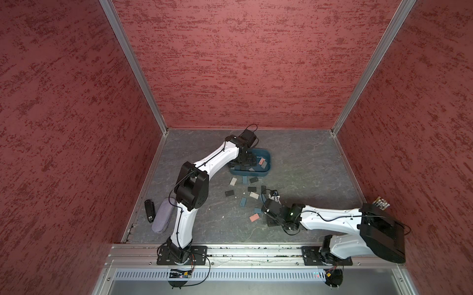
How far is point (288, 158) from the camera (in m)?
1.09
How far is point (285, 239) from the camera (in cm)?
80.0
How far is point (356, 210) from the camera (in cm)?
48.5
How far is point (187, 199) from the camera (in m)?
0.54
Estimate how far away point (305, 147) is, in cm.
114.5
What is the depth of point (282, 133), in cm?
121.6
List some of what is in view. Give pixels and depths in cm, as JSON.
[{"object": "pink eraser", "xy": [255, 217], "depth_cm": 85.6}, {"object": "perforated cable tray", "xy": [286, 275], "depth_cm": 71.7}]
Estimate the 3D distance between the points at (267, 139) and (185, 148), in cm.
52.9
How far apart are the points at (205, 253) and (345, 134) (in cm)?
105.9
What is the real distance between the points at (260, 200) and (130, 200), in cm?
66.3
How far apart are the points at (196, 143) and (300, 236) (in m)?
0.79
